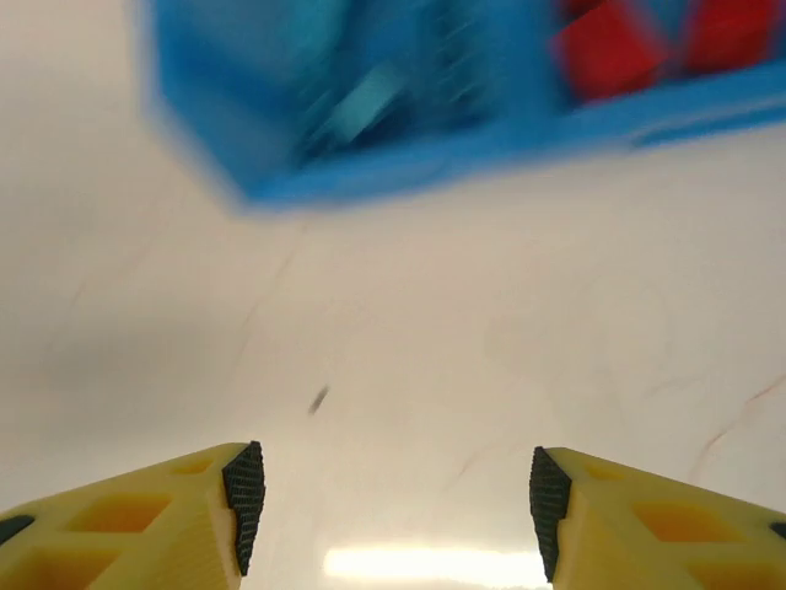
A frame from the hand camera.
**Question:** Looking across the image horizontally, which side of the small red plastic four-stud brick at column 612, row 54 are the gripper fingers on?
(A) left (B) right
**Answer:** (A) left

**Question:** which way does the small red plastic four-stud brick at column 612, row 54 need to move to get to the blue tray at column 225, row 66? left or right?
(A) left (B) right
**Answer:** (A) left

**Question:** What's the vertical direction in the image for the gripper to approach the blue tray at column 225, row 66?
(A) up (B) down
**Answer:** (A) up

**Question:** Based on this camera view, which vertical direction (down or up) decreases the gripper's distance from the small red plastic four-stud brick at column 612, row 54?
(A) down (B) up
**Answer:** (B) up

